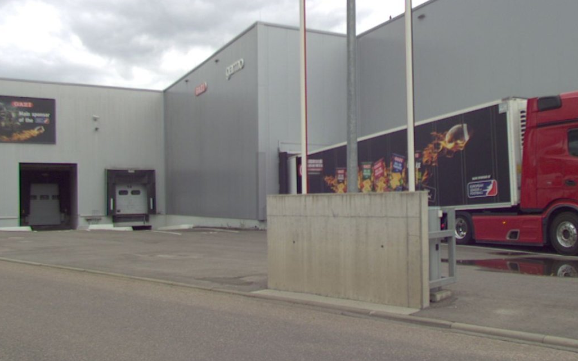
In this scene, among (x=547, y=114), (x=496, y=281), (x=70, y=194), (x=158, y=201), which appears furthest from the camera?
(x=70, y=194)

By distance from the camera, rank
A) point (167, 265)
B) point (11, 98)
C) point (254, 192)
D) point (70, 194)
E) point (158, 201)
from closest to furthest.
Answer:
1. point (167, 265)
2. point (254, 192)
3. point (11, 98)
4. point (158, 201)
5. point (70, 194)

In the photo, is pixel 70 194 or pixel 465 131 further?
pixel 70 194

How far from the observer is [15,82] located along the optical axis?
37.9 m

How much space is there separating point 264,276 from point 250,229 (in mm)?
15988

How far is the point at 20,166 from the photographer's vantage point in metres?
38.0

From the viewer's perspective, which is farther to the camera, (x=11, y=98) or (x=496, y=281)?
(x=11, y=98)

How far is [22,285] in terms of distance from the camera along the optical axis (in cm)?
1037

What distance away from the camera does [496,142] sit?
15.1 meters

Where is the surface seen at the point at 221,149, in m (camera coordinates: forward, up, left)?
(30.82, 1.66, 3.68)

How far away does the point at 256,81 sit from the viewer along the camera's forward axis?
85.8ft

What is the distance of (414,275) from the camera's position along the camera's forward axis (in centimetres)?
679

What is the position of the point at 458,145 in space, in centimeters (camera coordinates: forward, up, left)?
(1635, 98, -500)

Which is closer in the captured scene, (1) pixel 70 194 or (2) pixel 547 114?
(2) pixel 547 114

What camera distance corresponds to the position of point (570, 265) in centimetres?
1300

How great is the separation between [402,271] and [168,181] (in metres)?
34.8

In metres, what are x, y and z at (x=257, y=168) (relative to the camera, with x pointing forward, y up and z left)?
(26.09, 0.52, 1.45)

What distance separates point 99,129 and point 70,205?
841 centimetres

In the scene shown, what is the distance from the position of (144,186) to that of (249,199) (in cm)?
1684

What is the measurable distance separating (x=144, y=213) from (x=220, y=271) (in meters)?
31.8

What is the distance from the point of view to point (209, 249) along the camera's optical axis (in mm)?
16920

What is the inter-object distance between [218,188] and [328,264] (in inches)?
928

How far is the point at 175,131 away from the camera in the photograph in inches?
1550
